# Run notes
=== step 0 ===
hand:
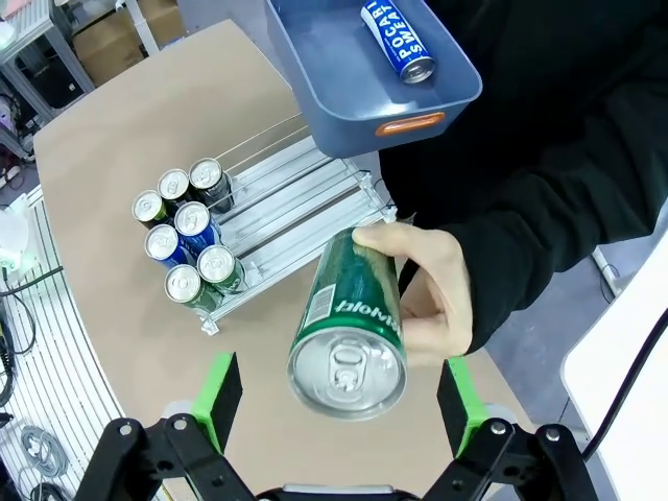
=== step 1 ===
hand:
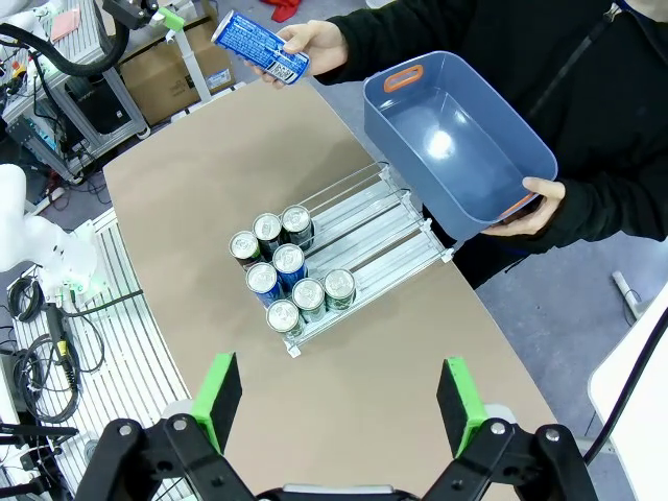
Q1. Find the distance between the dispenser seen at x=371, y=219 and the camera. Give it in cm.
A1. About 78 cm

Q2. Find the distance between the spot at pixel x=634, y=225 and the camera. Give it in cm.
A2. About 48 cm

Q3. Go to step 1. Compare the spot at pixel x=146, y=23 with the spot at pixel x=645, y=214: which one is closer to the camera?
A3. The spot at pixel x=146, y=23

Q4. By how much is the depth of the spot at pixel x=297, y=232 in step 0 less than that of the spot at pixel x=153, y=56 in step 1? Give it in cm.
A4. 100 cm

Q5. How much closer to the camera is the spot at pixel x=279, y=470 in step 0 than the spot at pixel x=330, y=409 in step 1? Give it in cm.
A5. 12 cm

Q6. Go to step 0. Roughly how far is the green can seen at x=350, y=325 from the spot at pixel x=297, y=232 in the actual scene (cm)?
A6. About 47 cm

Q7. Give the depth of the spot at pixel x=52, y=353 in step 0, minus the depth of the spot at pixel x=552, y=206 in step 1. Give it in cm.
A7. 22 cm

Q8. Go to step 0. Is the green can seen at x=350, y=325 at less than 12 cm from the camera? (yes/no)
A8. No

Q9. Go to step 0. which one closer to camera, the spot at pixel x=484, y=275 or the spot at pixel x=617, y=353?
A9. The spot at pixel x=484, y=275

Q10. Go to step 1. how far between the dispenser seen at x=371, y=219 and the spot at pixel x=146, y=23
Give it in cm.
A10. About 57 cm

